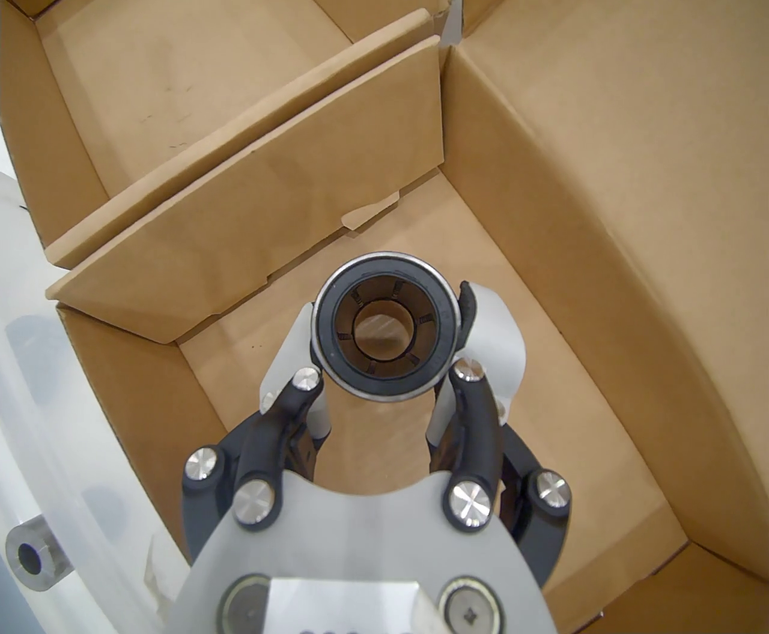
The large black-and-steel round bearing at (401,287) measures 50 millimeters across.
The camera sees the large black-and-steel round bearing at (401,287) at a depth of 107 millimeters.
